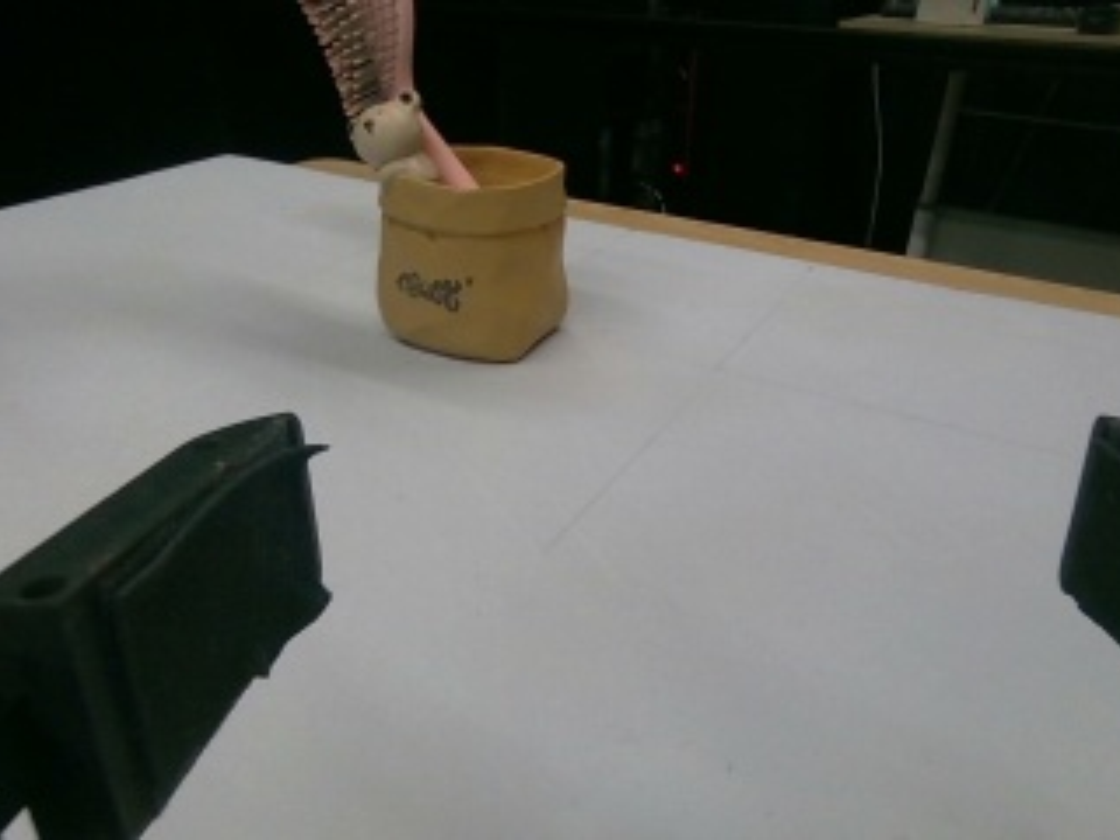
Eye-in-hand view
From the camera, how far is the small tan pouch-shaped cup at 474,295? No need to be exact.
Approximately 31 cm

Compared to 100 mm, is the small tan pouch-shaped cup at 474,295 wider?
No

